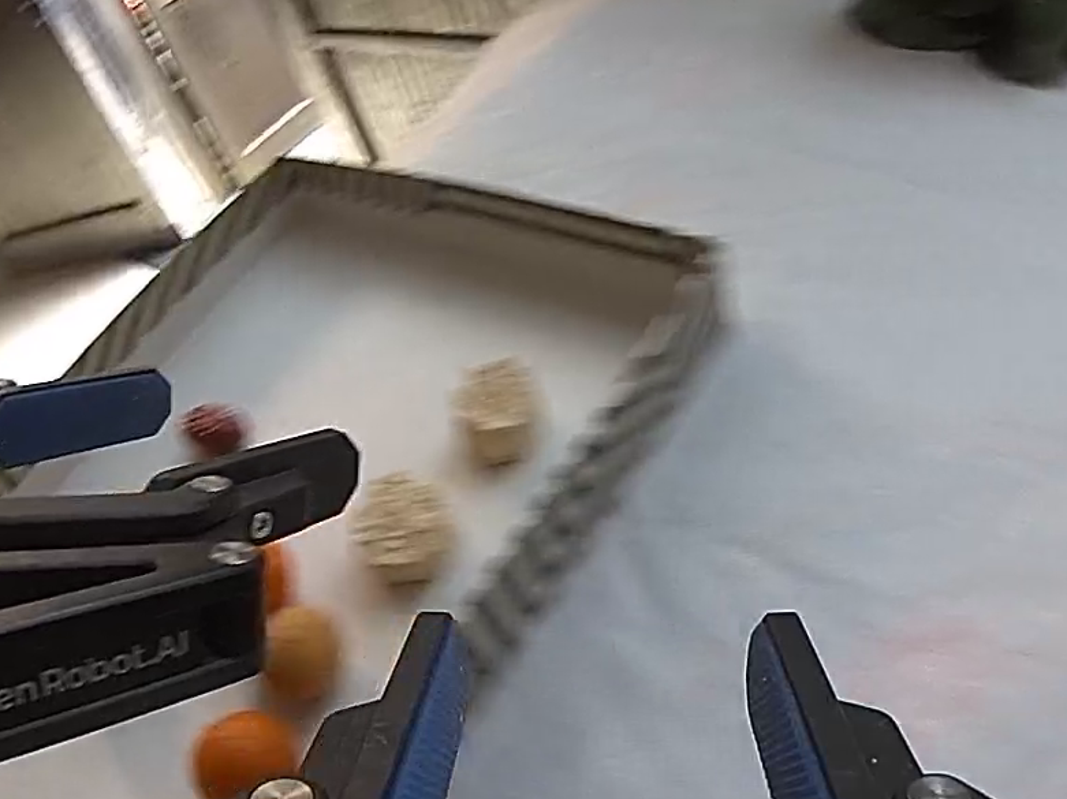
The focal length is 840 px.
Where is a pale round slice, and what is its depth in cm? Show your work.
Position in the image: (399, 519)
Endpoints: (374, 479), (432, 576)
Size in the image = √((432 - 374)² + (576 - 479)²) = 113 px
Actual size ≈ 3.5 cm
Depth = focal length · actual size / size in the image = 840 · 3.5 / 113 = 26.0 cm
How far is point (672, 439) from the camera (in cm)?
26.4
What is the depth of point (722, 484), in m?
0.25
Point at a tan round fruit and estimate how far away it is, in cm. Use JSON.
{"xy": [301, 667], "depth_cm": 21.8}
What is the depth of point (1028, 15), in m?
0.33
